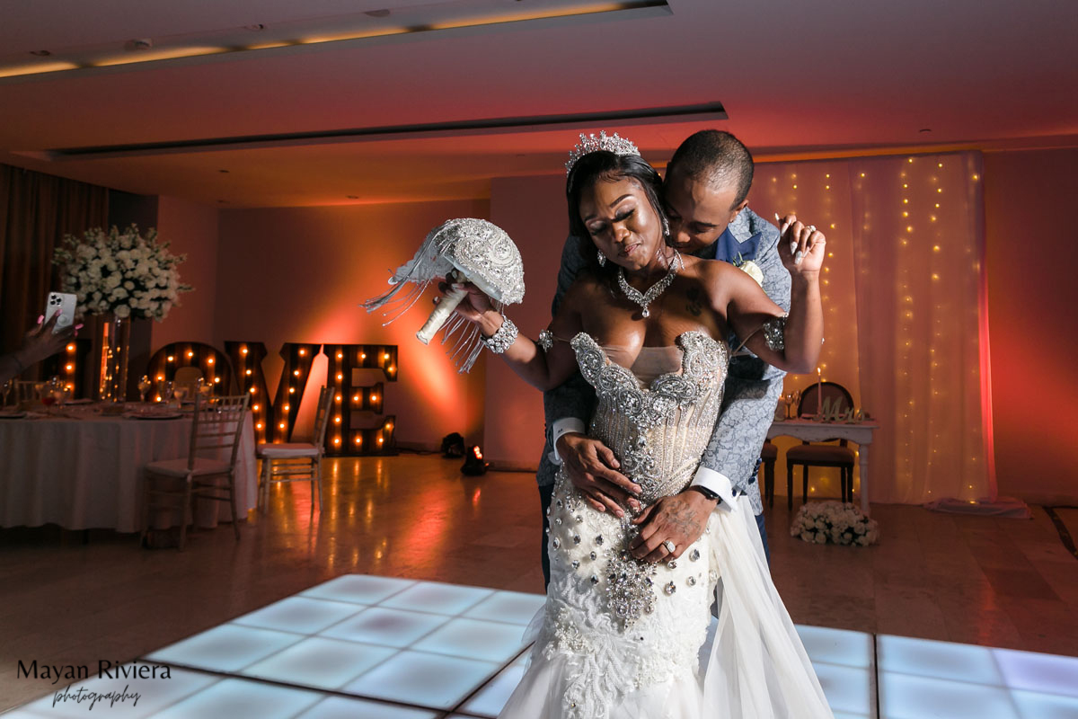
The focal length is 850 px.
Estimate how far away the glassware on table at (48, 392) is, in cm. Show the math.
Edges: (55, 376), (55, 405)
True size: about 20.8 cm
Size in pixels = 405 - 376 = 29 px
Depth = focal length * true size / size in pixels = 850 * 20.8 / 29 = 609.7 cm
